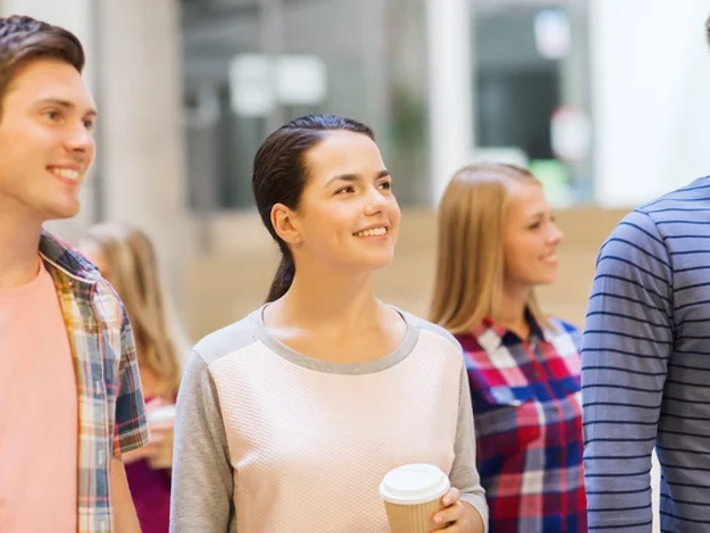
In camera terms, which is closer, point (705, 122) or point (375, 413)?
point (375, 413)

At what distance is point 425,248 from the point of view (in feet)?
53.9

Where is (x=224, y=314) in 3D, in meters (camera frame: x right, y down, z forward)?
(-1.08, 0.40, 16.91)

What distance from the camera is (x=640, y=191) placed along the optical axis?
19.1 metres

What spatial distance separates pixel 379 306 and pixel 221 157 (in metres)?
16.4

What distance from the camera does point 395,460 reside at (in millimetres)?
4047

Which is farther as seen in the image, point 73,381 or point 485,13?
point 485,13

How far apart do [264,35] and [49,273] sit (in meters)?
17.3

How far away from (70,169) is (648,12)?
50.8 ft

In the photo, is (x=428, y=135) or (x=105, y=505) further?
(x=428, y=135)

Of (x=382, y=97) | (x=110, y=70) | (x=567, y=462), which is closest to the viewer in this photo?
(x=567, y=462)

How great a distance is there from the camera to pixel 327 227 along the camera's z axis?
4.25 meters

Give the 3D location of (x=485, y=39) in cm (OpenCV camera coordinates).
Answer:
(142, -246, 2215)

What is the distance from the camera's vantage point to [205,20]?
2079 centimetres

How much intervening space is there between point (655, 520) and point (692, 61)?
1292 centimetres

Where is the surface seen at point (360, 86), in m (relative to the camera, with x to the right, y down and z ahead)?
(0.06, -1.82, 20.67)

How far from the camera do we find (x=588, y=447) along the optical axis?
3743 mm

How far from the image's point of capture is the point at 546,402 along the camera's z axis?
5450 mm

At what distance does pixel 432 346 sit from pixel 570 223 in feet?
31.8

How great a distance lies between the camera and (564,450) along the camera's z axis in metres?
5.39

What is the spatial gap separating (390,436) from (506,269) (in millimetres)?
1871

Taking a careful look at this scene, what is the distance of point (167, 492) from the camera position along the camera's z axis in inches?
250

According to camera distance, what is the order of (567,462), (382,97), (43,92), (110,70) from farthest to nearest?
1. (382,97)
2. (110,70)
3. (567,462)
4. (43,92)
